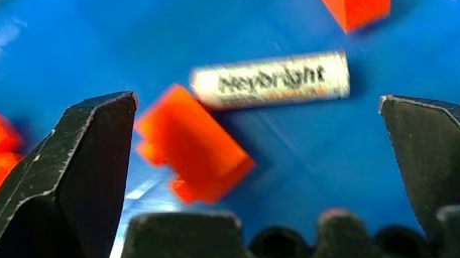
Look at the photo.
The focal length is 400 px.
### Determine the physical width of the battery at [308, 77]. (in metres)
Roughly 0.013 metres.

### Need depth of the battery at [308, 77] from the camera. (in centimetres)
11.7 centimetres.

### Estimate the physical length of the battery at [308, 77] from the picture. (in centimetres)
I make the battery at [308, 77] about 4.7 centimetres.

